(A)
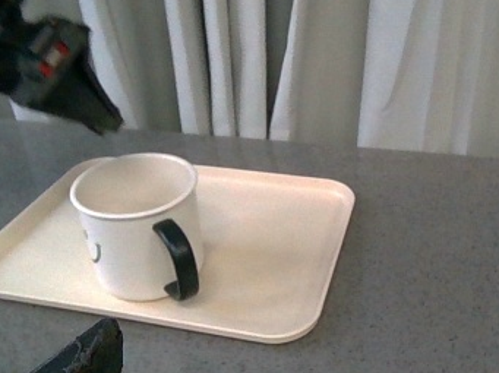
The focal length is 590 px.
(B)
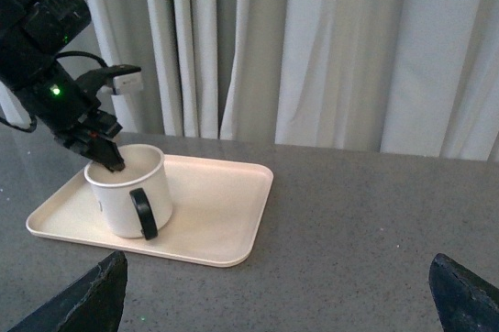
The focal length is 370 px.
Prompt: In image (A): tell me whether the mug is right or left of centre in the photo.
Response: left

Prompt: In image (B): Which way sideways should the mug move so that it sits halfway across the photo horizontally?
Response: right

